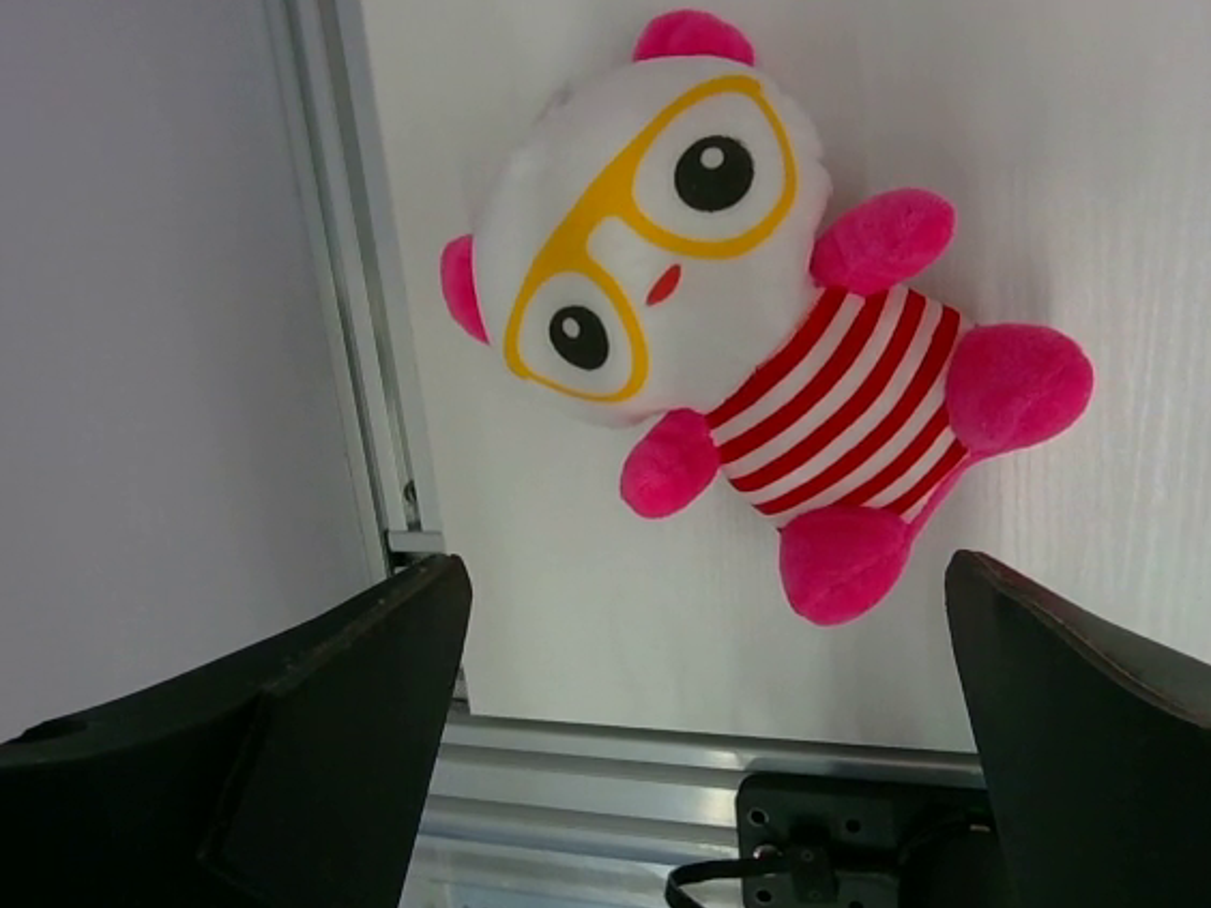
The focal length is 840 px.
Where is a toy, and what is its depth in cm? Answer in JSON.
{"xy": [647, 273], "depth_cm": 23.0}
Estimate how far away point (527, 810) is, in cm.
39.9
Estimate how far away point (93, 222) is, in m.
0.30
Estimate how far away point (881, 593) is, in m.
0.25
